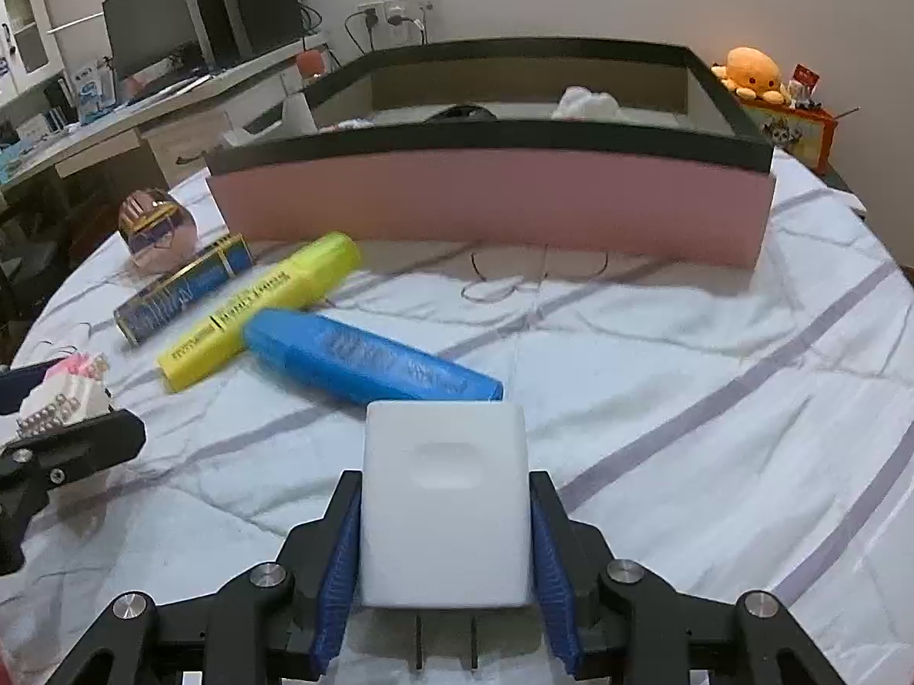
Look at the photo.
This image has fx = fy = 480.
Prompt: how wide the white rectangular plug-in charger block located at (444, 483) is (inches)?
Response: Probably around 1.4 in.

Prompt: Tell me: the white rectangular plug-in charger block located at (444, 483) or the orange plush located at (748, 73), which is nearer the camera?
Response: Looks like the white rectangular plug-in charger block.

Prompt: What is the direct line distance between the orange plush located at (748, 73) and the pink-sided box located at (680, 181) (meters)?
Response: Estimated: 1.031 m.

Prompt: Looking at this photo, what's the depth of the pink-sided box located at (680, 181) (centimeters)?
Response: 15.7 cm from the camera.

